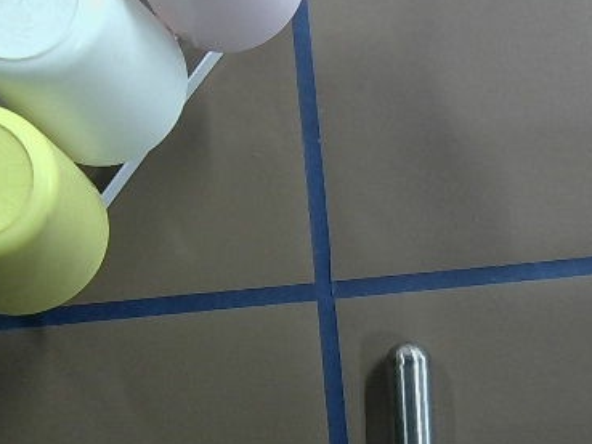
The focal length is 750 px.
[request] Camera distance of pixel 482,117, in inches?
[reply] 16.4 inches
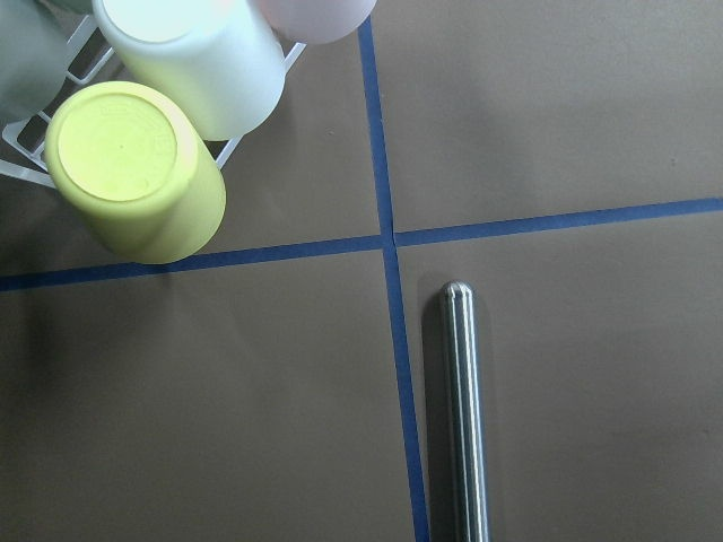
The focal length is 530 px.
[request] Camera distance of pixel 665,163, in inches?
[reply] 14.5 inches
